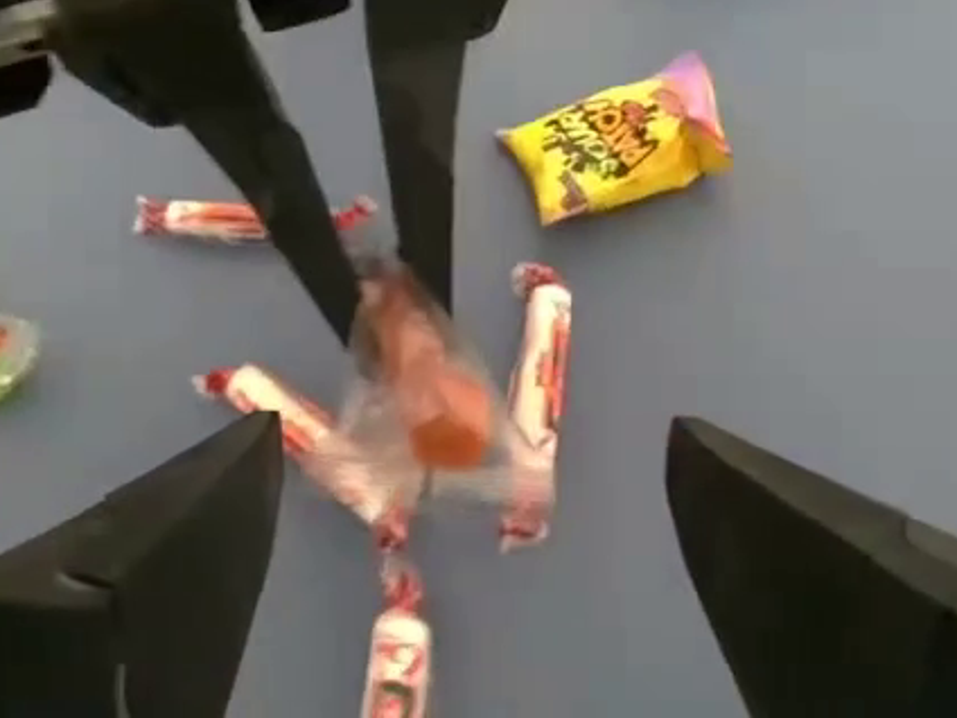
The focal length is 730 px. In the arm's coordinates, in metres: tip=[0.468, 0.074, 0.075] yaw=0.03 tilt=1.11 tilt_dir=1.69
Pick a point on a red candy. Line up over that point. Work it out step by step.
Red candy: pixel (536, 389)
Where the gripper would land: (523, 619)
Gap right in the picture ≈ 0.010 m
Gap up in the picture ≈ 0.056 m
Picture right, in the arm's axes = (cos(yaw), sin(yaw)) = (cos(0.03), sin(0.03)) = (1.000, 0.030)
Picture up, in the arm's axes = (-sin(yaw), cos(yaw)) = (-0.030, 1.000)
Move = gap right * picture right + gap up * picture up = 0.010 * (1.000, 0.030) + 0.056 * (-0.030, 1.000) = (0.008, 0.056) m
Target = tip + move = (0.468, 0.074) + (0.008, 0.056) = (0.476, 0.130) m
Length of the move = sqrt(0.008^2 + 0.056^2) = 0.057 m
Lined up before moving (within 0.02 m)? 0.057 >= 0.02, so no
